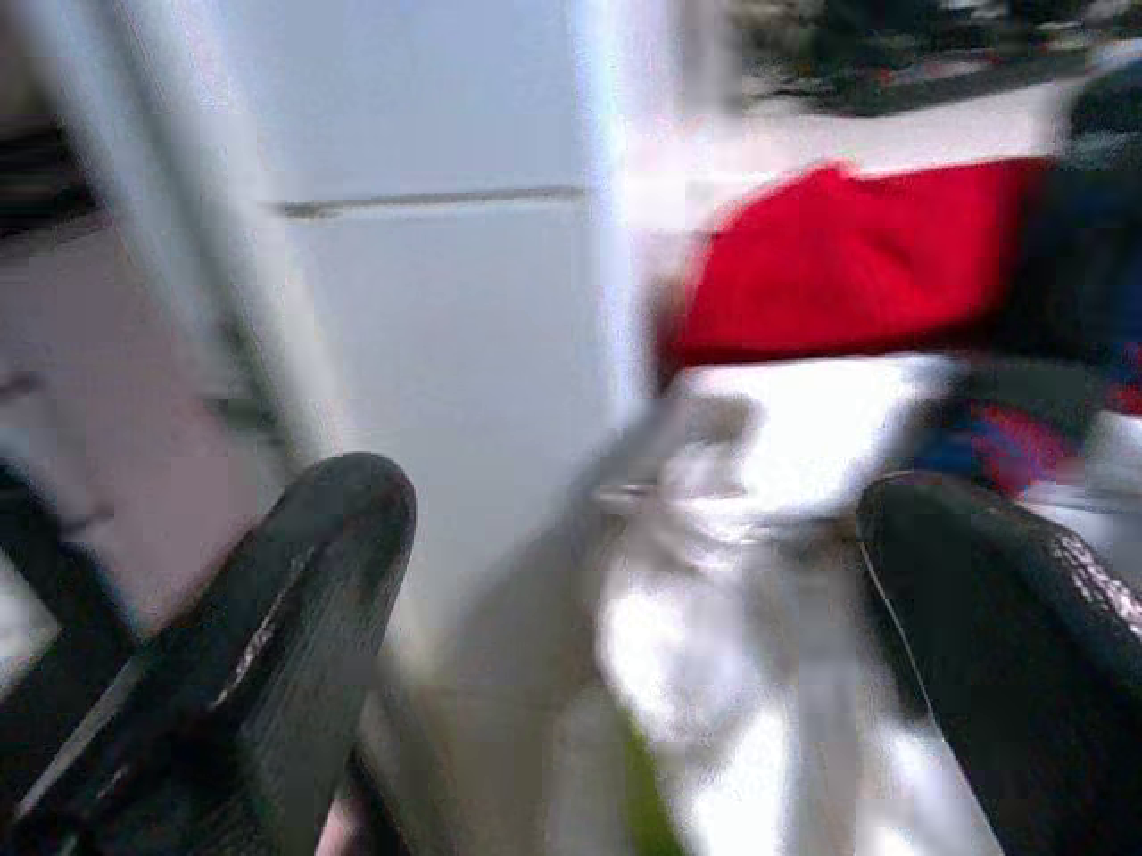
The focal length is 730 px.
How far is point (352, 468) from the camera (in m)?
0.09
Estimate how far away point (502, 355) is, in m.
0.31
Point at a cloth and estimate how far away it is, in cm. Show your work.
Pixel: (843, 263)
Edge pixels: (701, 270), (1016, 247)
Apparent span = sqrt((1016 - 701)**2 + (270 - 247)**2) = 316 px
Actual span ~ 12.3 cm
Depth = focal length * actual span / apparent span = 730 * 12.3 / 316 = 28.4 cm
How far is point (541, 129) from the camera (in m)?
0.25
